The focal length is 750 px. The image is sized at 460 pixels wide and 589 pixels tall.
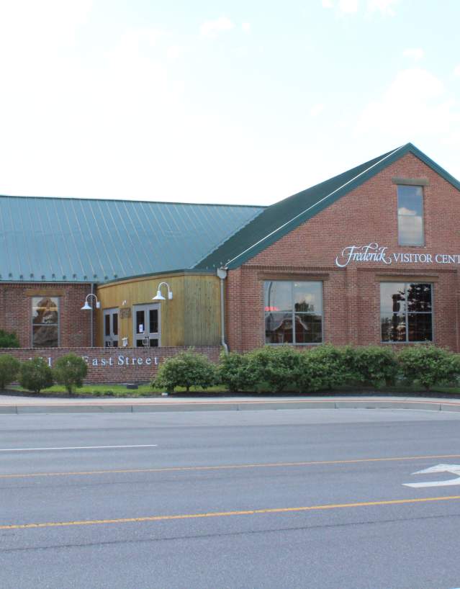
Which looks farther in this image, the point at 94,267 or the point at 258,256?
the point at 94,267

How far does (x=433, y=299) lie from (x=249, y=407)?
12556 mm

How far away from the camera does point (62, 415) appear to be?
1872 centimetres

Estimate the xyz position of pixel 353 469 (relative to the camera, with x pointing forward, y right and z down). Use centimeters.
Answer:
(1029, 168, 240)

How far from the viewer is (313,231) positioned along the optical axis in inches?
1123

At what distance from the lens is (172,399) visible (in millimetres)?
21422

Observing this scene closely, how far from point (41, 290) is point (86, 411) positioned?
13.2 m

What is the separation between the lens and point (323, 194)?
101 ft

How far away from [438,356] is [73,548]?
20.1 m

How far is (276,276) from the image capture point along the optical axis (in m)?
27.9

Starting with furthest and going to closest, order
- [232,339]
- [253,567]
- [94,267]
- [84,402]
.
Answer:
[94,267] → [232,339] → [84,402] → [253,567]

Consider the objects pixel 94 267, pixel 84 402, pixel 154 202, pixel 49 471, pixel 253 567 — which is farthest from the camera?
pixel 154 202

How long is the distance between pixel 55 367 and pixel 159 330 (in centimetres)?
596

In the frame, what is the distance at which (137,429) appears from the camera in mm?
15445

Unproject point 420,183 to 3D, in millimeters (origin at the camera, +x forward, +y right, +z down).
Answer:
(30156, 7648, -4430)

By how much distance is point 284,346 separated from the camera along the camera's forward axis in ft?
82.6

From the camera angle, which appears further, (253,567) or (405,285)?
(405,285)

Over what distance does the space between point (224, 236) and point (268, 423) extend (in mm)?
19778

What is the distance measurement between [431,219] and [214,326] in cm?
1017

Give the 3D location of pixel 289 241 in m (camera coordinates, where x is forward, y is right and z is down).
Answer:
(28.12, 2.21, -1.98)

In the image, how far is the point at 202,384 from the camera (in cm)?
2303

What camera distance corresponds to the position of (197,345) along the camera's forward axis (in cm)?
2645

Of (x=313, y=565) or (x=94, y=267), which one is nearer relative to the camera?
(x=313, y=565)
